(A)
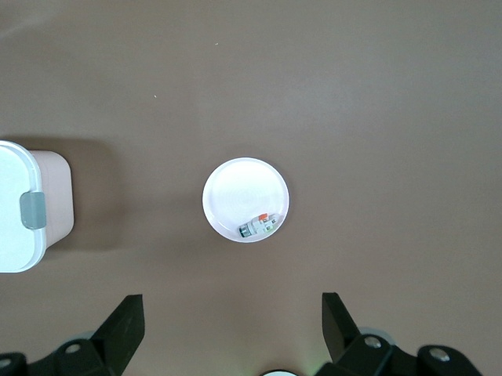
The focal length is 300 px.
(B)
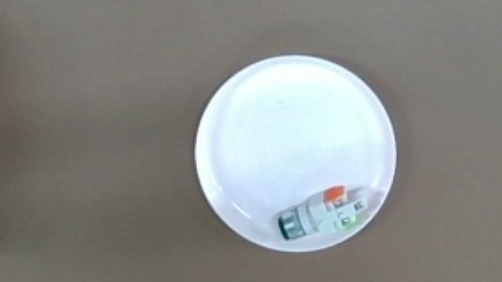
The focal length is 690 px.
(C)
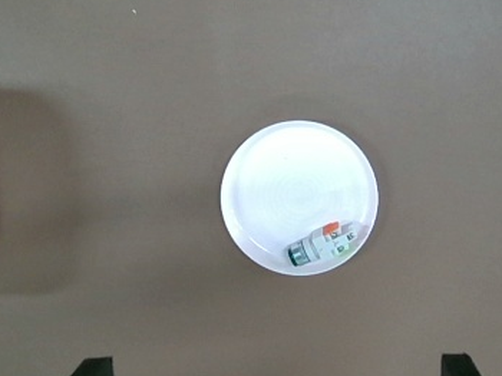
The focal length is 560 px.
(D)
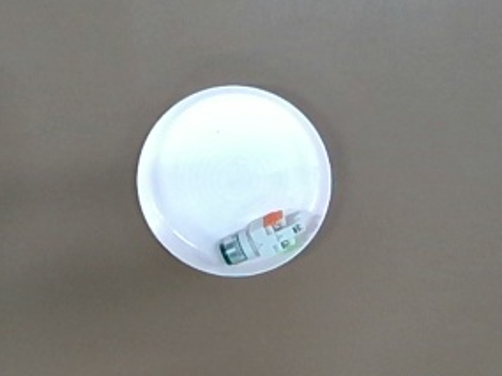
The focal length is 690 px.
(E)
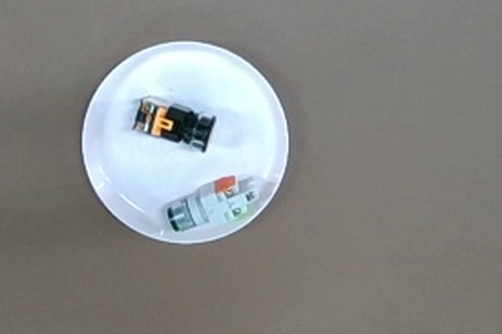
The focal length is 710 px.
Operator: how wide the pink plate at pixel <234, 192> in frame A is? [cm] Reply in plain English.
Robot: Best guess: 18.6 centimeters.
